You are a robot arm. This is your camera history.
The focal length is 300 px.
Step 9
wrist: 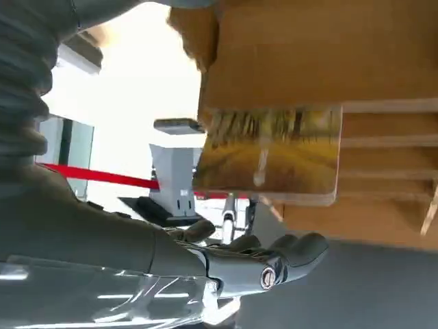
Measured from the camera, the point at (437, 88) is 9.0 centimeters away.
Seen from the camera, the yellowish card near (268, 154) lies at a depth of 10.8 centimeters.
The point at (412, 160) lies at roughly 13.1 centimeters from the camera.
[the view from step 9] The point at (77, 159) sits 349.5 centimeters from the camera.
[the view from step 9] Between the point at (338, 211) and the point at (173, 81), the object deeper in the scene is the point at (173, 81).
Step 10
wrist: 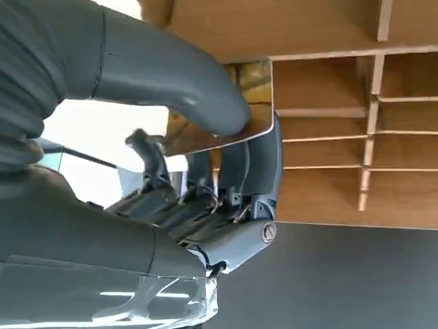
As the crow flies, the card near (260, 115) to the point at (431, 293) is 23.1 centimeters.
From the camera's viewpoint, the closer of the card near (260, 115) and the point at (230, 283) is the card near (260, 115).
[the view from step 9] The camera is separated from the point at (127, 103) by 42.2 centimeters.
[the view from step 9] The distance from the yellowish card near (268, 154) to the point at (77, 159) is 374.5 centimeters.
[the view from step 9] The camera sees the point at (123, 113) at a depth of 47.6 centimeters.
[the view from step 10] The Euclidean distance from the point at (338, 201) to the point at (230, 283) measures 14.6 centimeters.
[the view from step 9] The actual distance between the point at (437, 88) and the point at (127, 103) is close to 39.0 centimeters.
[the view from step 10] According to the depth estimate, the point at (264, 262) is 29.8 centimeters from the camera.
